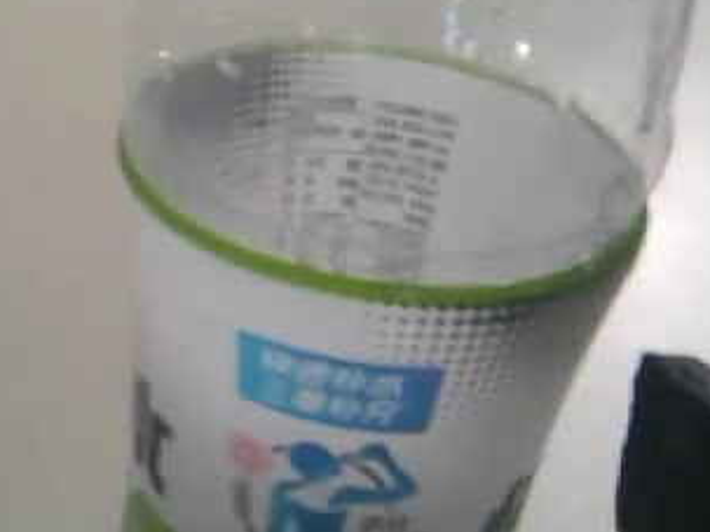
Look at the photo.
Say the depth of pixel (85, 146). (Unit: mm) 417 millimeters
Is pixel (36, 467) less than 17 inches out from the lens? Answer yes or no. yes
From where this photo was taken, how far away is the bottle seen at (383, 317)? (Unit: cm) 13 centimeters
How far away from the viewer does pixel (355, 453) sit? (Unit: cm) 14 centimeters
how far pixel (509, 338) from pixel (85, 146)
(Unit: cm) 31 centimeters
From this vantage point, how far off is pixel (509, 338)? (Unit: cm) 13 centimeters
